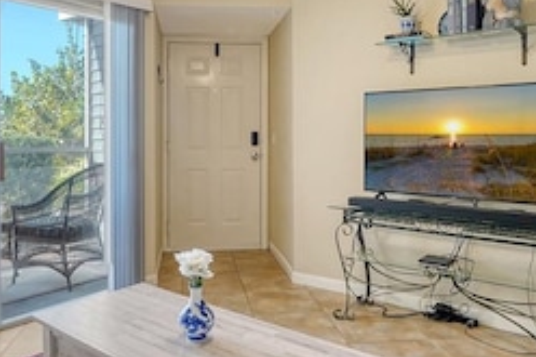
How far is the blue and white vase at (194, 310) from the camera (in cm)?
160.5
